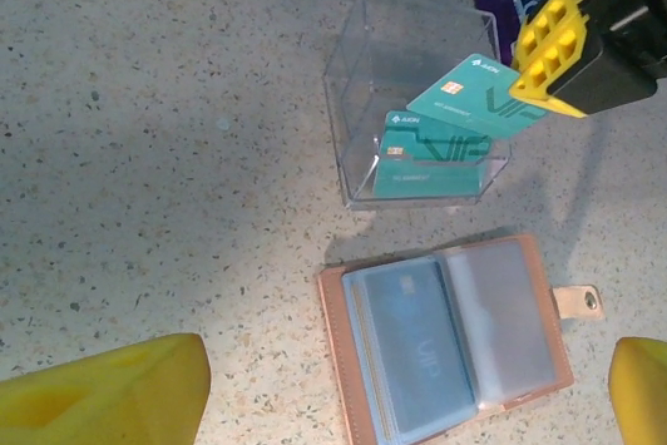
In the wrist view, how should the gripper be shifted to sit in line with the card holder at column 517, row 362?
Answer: Right: 6.9 centimeters, down: 16.7 centimeters.
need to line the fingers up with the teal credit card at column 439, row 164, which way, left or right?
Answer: Right.
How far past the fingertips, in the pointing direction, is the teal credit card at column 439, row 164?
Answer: About 21.6 centimeters.
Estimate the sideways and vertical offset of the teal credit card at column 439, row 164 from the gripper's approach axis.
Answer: Right: 1.9 centimeters, down: 5.8 centimeters.
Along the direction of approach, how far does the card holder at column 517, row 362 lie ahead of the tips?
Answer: About 15.6 centimeters.
